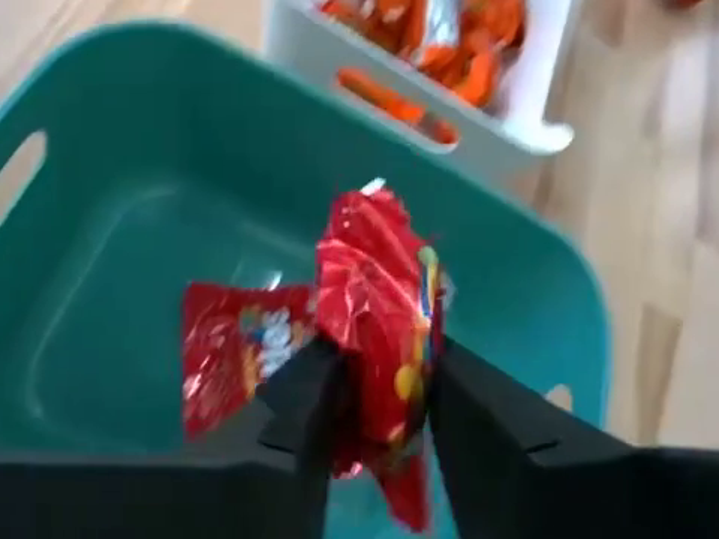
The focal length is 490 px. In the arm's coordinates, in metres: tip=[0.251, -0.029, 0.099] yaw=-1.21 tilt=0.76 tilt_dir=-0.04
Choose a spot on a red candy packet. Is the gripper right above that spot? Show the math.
Red candy packet: pixel (375, 300)
Spot straight below the gripper: (280, 398)
Error right in the image: about -0.010 m (as if seen from straight overhead; perspective puts the point's pixel right of the landing spot)
Error up in the image: about 0.008 m
Image right, in the arm's axes = (cos(yaw), sin(yaw)) = (cos(-1.21), sin(-1.21)) = (0.353, -0.936)
Image up, in the arm's axes = (-sin(yaw), cos(yaw)) = (0.936, 0.353)
Move = error right * image right + error up * image up = -0.010 * (0.353, -0.936) + 0.008 * (0.936, 0.353) = (0.004, 0.012) m
New position = tip + move = (0.251, -0.029) + (0.004, 0.012) = (0.255, -0.017) m
Distance to move = sqrt(0.004^2 + 0.012^2) = 0.013 m
Lined up (within 0.02 m)? 0.013 < 0.02, so yes
